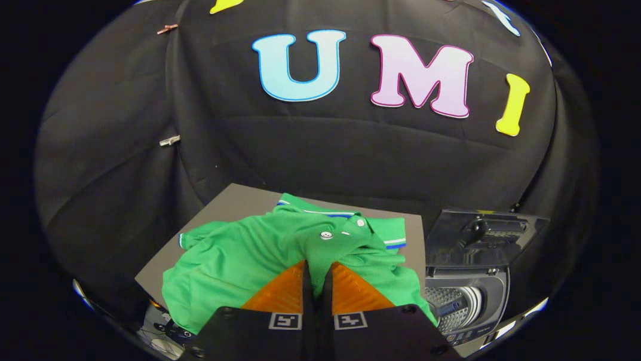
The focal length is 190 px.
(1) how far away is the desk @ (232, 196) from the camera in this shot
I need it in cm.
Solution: Around 33.1 centimeters
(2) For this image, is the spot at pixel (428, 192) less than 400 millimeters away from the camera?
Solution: No
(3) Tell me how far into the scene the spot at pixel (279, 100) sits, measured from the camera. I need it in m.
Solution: Around 0.634 meters
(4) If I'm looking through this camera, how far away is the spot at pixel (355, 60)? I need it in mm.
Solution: Around 503 millimeters
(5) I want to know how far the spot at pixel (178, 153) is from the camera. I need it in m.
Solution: Around 0.757 meters
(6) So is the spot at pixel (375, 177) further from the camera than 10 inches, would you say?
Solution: Yes
